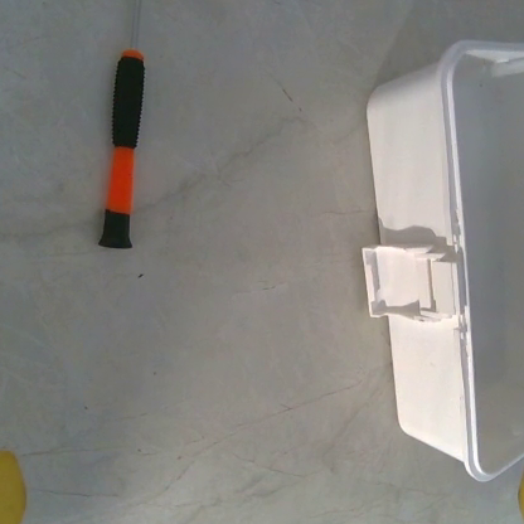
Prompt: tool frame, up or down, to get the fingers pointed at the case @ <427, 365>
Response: Down

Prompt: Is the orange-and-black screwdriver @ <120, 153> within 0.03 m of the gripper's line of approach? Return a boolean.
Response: False

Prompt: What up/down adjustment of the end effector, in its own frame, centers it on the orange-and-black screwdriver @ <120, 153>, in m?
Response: Up by 0.028 m

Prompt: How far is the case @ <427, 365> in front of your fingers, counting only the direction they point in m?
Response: 0.197 m

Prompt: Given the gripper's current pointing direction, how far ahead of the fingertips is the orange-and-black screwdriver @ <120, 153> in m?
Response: 0.176 m

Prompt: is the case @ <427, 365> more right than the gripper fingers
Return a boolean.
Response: True

